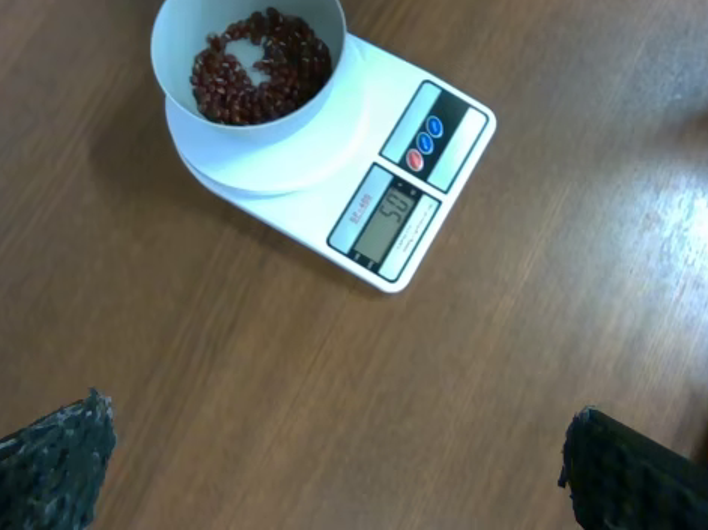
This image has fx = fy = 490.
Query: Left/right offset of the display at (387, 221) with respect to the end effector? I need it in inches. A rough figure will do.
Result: 1 in right, roughly.
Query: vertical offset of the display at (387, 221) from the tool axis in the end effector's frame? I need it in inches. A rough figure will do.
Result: Go 2 in down.
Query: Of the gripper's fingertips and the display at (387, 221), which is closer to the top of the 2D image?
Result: The display at (387, 221) is closer to the top edge than the gripper's fingertips.
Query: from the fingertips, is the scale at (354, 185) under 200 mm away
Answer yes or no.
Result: No.
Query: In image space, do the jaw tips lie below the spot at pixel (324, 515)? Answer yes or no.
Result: No.
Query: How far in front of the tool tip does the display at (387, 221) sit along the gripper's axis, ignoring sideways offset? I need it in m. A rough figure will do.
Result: The display at (387, 221): 0.24 m.
